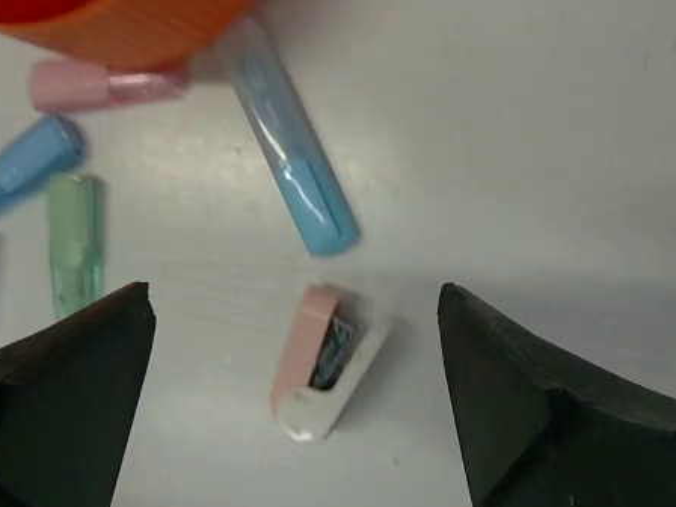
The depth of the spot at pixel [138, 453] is 0.311 m.
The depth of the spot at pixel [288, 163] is 0.264 m.
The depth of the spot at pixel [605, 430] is 0.067 m.
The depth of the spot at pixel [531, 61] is 0.252 m.
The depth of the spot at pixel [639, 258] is 0.249 m.
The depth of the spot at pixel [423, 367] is 0.273 m.
